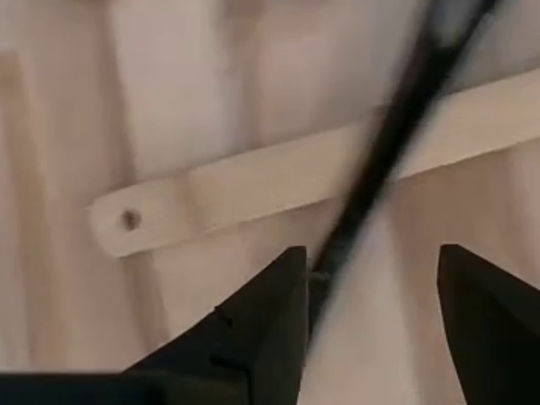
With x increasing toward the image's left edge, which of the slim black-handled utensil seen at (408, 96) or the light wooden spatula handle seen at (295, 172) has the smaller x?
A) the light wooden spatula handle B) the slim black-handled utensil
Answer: B
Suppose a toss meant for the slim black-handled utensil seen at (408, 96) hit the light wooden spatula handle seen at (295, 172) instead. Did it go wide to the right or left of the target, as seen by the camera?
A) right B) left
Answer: B
